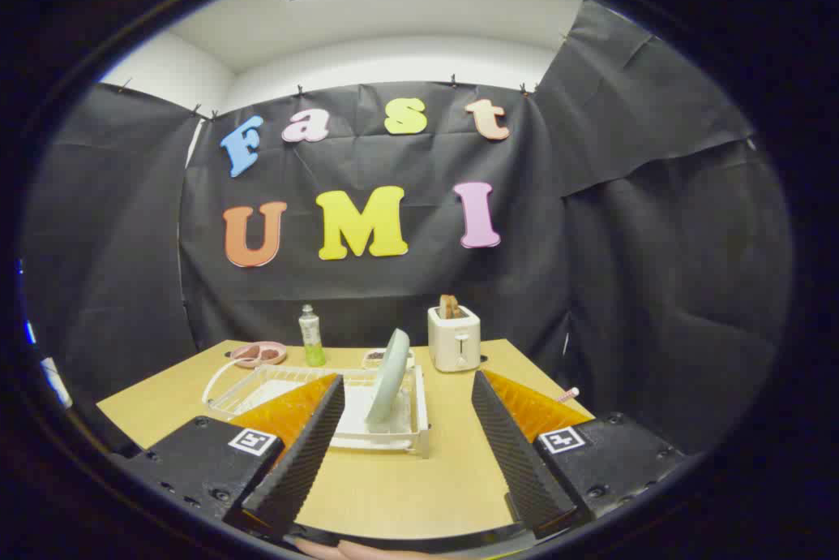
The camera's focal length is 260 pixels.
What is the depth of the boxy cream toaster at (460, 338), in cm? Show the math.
True size ≈ 13.2 cm
Opposite edges: (429, 339), (479, 338)
Size in pixels = √((479 − 429)² + (339 − 338)²) = 50 px
Distance = focal length × true size ÷ size in pixels = 260 × 13.2 ÷ 50 = 68.6 cm
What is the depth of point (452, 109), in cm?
99.1
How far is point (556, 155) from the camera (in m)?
0.943
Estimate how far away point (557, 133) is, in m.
0.881
